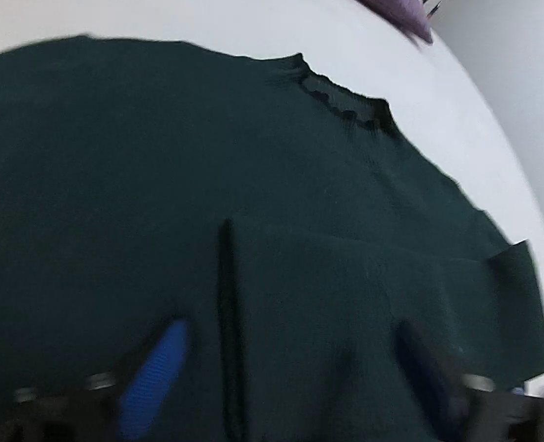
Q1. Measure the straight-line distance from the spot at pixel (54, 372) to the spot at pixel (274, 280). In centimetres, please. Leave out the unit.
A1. 9.9

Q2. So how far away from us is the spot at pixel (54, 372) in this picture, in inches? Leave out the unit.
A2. 2.9

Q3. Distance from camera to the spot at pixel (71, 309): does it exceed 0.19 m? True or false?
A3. False.

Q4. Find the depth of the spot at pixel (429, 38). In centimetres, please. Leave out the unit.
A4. 52.8

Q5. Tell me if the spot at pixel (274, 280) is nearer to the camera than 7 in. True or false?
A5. True.

